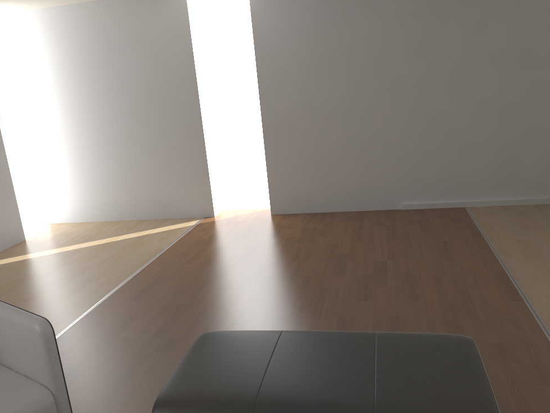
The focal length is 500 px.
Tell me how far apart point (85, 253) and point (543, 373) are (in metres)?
4.18

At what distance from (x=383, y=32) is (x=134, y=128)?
302cm

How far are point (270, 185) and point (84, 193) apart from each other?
7.98 feet

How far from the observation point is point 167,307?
3.56 metres

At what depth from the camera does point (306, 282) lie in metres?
3.77

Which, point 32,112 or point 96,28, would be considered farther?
point 32,112

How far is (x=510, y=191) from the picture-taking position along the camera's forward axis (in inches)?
206

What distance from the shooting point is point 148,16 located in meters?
5.55

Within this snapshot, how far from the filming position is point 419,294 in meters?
3.37

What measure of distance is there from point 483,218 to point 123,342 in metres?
3.58

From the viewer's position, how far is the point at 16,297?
4025mm

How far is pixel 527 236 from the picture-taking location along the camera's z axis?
14.0ft

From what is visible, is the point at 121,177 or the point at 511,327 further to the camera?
the point at 121,177

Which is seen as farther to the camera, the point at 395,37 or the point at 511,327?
the point at 395,37

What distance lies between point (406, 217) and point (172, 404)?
377 cm

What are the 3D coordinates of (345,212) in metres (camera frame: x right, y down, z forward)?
(0.79, 0.07, 5.60)

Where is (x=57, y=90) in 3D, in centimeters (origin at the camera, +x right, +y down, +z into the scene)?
(-263, -140, 600)

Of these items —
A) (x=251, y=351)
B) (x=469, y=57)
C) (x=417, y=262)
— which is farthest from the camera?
(x=469, y=57)

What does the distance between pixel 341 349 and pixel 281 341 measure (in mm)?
281

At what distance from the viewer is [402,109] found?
526cm

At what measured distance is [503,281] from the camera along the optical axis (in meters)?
3.45

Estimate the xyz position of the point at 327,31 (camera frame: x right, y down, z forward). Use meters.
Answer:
(0.55, -1.83, 5.21)

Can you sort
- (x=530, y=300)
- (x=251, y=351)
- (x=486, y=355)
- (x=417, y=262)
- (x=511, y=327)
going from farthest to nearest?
(x=417, y=262) → (x=530, y=300) → (x=511, y=327) → (x=486, y=355) → (x=251, y=351)
